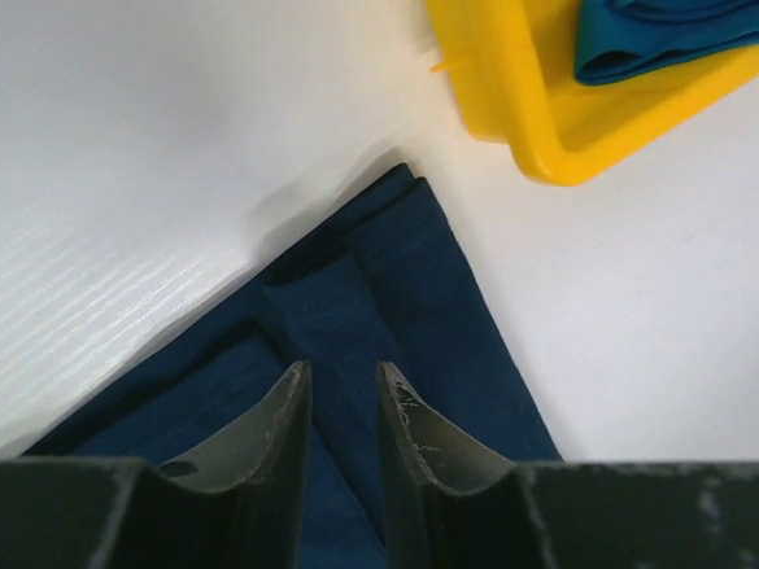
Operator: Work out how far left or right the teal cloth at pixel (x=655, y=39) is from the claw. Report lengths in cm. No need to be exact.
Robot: right by 13
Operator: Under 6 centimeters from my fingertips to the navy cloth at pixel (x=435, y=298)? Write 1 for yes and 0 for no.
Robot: 0
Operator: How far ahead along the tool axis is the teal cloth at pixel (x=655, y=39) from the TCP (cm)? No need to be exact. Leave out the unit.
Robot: 13
